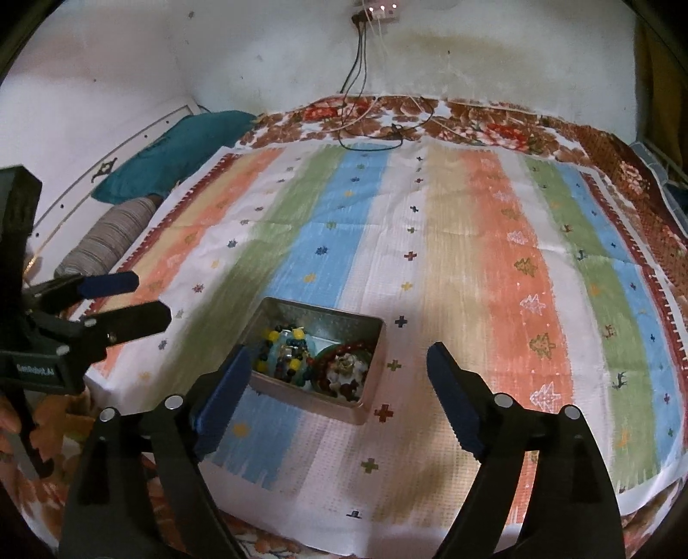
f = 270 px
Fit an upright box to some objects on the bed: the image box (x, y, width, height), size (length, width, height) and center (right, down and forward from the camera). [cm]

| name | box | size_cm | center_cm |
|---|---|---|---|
| rectangular metal tray | [239, 297, 147, 127] | [15.4, 10.7, 5.9] | [-3.5, 8.6, 27.0] |

